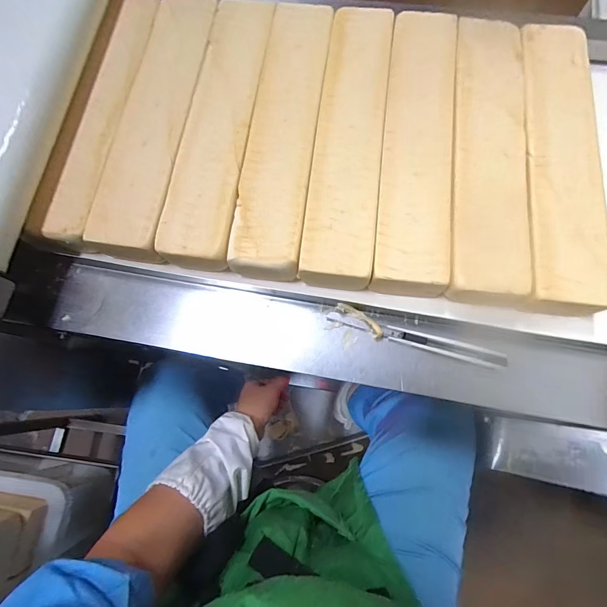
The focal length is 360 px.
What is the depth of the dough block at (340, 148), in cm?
43.7
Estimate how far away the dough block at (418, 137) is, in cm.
43.0
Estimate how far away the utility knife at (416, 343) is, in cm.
39.3
